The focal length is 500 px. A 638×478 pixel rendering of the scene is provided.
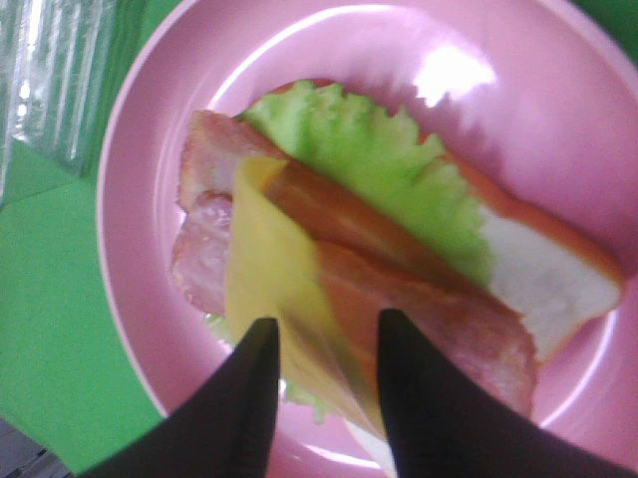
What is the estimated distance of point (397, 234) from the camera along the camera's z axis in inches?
6.04

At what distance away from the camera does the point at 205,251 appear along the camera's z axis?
0.187 meters

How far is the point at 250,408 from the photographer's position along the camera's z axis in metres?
0.082

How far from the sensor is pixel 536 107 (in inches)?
5.78

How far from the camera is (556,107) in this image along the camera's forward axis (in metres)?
0.142

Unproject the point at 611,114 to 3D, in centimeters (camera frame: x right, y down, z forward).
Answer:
(7.4, -2.7, 12.7)

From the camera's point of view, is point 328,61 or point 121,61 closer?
point 328,61

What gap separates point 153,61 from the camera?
0.184m

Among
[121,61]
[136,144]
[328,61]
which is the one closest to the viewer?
[328,61]

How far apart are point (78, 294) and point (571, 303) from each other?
24.9cm

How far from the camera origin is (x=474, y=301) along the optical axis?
0.138 metres

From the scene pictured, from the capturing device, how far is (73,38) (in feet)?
0.772

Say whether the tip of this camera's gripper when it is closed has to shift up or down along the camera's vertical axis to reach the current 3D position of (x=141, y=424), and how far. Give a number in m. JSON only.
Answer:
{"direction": "down", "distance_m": 0.075}

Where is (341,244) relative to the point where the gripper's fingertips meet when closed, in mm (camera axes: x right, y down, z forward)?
(2, -32, 43)

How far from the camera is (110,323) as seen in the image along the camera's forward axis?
275mm

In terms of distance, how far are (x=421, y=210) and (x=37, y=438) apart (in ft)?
1.060

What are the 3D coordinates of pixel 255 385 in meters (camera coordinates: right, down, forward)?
(-0.011, 0.029, 0.087)

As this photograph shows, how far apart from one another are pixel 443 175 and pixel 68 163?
199 mm

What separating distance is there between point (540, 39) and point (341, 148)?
0.062m

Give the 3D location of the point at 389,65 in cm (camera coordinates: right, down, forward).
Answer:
(2.4, -5.3, 16.8)

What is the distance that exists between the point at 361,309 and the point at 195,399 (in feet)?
0.236

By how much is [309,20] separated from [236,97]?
4.2cm

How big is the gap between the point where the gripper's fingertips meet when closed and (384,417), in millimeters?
12

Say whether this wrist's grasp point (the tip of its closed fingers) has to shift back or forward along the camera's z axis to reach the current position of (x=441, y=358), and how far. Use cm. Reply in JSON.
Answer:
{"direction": "back", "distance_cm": 2.2}

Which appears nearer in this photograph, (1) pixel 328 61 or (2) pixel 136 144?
(1) pixel 328 61

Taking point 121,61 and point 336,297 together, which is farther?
point 121,61

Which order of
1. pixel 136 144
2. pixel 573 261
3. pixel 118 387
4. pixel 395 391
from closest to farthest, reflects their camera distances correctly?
pixel 395 391 → pixel 573 261 → pixel 136 144 → pixel 118 387
